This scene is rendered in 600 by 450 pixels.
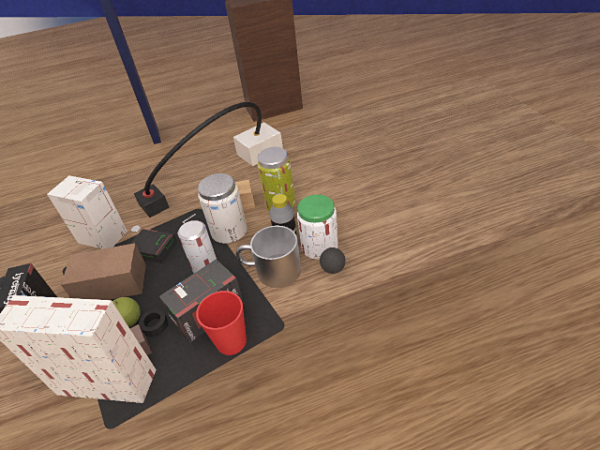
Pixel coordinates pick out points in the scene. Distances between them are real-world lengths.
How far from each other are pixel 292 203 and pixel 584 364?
3.450ft

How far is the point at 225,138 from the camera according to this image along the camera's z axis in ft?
8.195

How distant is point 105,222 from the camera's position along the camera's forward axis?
0.968 m

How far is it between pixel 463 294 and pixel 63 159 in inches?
88.32

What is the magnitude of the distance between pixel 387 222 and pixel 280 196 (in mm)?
253

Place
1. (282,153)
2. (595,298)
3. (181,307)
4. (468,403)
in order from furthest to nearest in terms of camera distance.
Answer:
1. (595,298)
2. (468,403)
3. (282,153)
4. (181,307)

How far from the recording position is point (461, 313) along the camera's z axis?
59.30 inches

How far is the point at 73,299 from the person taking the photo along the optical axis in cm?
63.4

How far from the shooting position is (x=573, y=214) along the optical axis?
94.9 centimetres

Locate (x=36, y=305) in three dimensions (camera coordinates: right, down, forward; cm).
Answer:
(-38.3, 11.6, 63.3)

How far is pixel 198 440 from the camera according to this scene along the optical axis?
128.1 cm

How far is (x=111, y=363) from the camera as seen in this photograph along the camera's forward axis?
634 millimetres

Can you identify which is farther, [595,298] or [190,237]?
[595,298]

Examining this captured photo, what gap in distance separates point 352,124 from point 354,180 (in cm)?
27.2

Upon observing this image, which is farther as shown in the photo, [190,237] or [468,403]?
[468,403]

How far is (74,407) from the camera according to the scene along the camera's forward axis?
1.394 m

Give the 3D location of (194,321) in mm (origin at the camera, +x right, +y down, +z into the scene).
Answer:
(-188, 171, 776)

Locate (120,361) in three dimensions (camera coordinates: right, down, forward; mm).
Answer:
(-269, 204, 653)

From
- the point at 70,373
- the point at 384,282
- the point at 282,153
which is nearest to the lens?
the point at 70,373

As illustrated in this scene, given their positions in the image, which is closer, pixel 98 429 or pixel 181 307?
pixel 181 307

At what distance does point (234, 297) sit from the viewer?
747 mm

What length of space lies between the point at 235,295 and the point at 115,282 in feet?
0.919

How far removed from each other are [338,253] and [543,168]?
0.588m
